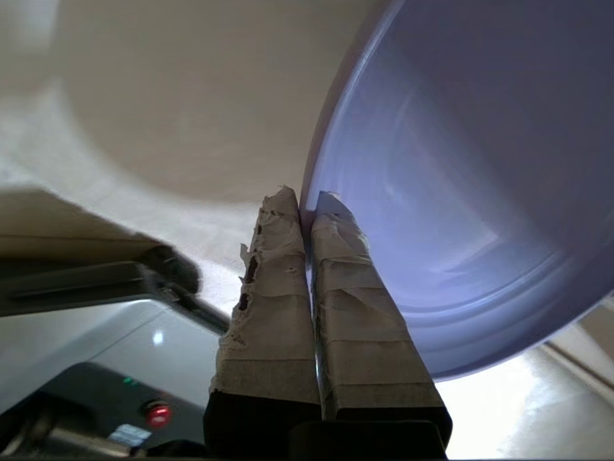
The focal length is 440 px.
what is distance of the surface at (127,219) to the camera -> about 61.7 cm
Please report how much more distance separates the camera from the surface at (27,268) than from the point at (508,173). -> about 32.3 cm
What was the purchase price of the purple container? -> The price of the purple container cannot be determined from the photo.
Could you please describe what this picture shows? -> The picture shows two tape-wrapped gripper fingers at the rim of a rounded purple container, with a pale surface behind them and dark equipment bearing a red light at the lower left.
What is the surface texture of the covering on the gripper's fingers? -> The covering on the gripper's fingers is wrinkled and torn, resembling layers of worn tape.
